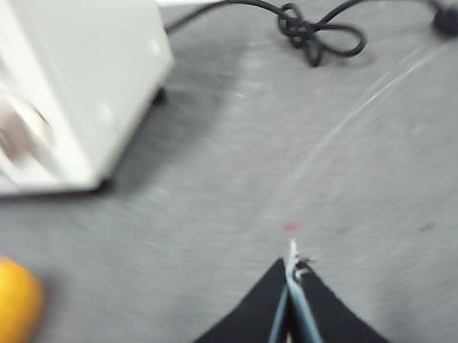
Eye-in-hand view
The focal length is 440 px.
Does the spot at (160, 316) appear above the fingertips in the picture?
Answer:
no
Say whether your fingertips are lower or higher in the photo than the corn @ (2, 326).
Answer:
higher
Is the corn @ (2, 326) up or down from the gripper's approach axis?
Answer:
down
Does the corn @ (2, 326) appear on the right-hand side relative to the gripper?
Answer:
no
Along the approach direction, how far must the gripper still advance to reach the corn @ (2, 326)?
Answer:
2.9 inches
